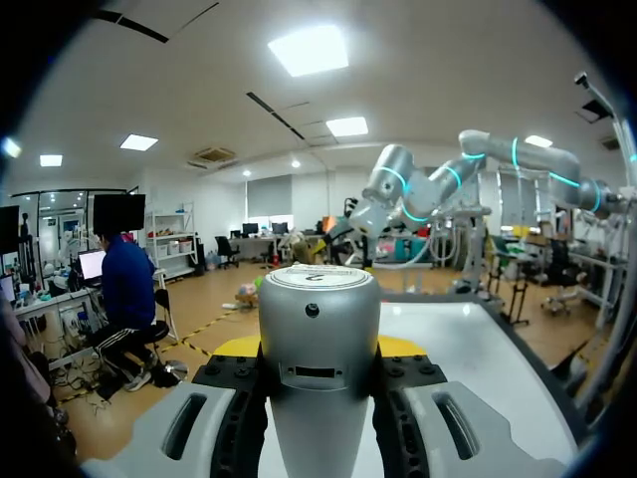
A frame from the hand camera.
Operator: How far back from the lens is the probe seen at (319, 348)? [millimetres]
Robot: 69 millimetres
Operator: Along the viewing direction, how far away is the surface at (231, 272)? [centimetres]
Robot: 452.8 centimetres
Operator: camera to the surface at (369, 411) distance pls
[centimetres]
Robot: 25.9 centimetres
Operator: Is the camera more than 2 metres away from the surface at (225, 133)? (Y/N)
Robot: Y
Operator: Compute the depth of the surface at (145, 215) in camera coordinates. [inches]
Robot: 128.2 inches
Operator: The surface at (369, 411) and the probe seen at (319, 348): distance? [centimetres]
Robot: 31.0 centimetres
